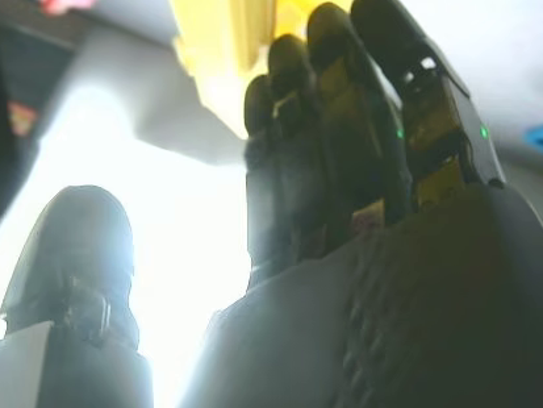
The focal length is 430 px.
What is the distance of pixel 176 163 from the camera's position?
49.3 centimetres

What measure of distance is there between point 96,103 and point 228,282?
0.857 feet

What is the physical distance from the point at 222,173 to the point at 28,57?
14.36 inches

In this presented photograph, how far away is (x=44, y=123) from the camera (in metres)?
0.52

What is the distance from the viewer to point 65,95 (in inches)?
20.54

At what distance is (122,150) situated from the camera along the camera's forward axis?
505 millimetres

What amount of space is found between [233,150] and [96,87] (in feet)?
0.61

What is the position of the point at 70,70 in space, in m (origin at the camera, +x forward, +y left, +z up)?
(0.523, 0.242, 0.161)

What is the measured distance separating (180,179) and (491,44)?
338 mm

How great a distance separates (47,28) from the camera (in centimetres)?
59.5

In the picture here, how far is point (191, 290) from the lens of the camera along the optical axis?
1.613 ft

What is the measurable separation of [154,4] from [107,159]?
18.5cm

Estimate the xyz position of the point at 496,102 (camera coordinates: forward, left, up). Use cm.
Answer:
(33.2, -17.7, 8.0)

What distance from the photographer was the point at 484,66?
0.975 ft

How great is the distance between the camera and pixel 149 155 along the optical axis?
0.50 meters

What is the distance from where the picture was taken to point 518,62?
0.28 metres

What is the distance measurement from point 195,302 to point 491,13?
0.39 metres

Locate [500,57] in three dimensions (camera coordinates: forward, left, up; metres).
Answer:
(0.281, -0.154, 0.099)
